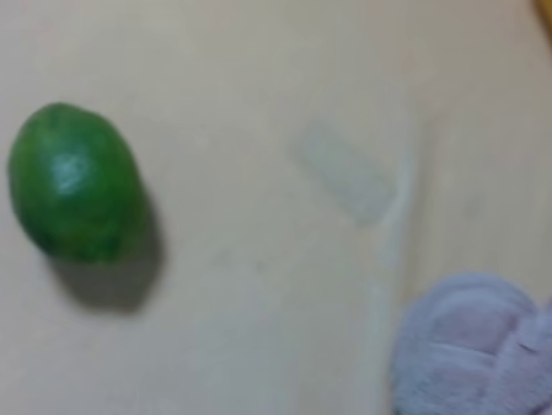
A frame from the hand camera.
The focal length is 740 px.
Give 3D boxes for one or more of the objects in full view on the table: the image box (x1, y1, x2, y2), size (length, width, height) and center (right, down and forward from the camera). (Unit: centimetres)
- green lime: [9, 103, 148, 262]; [7.4, 6.1, 6.0]; [-9.4, -0.5, 38.8] cm

